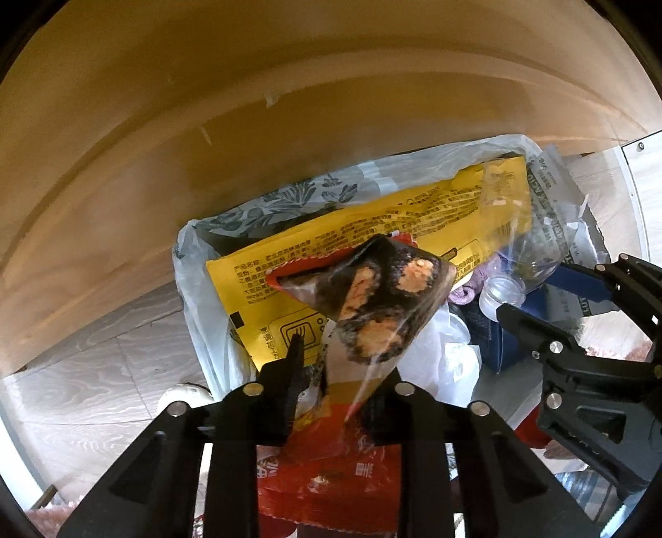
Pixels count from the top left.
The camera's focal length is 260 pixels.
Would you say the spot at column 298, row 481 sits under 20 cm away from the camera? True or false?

true

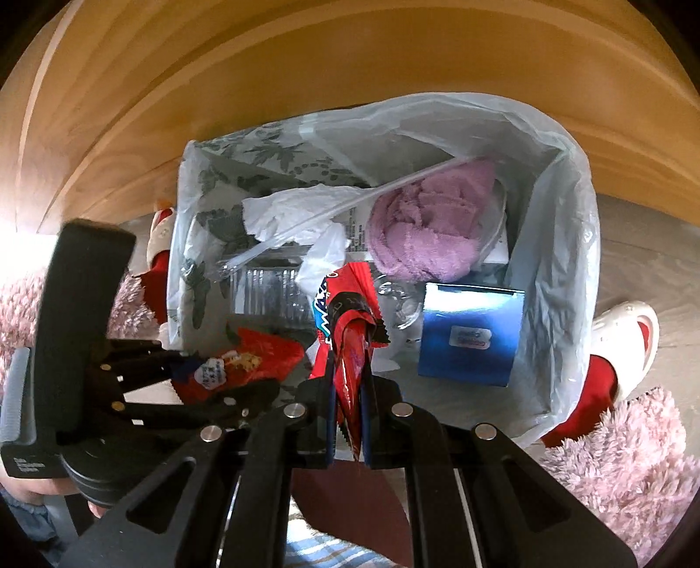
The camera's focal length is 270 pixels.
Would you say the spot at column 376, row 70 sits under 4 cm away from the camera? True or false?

false

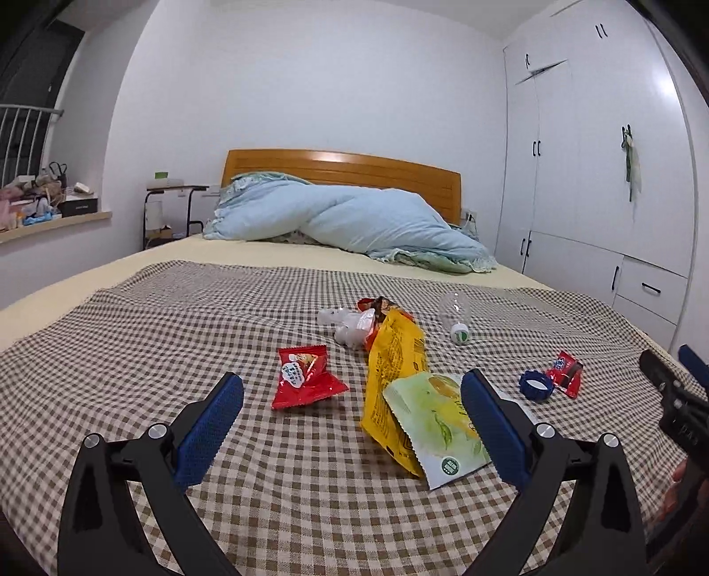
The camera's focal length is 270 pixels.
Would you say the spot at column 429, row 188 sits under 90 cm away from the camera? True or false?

false

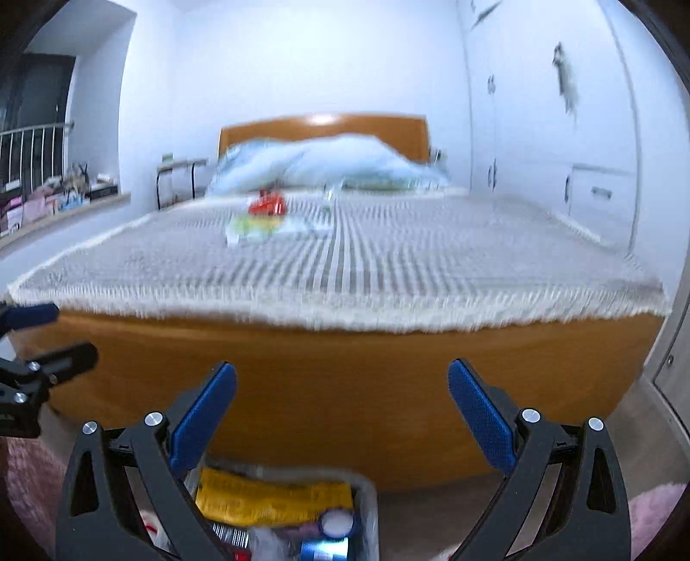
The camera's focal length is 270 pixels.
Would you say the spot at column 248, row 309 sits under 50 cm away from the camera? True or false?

true

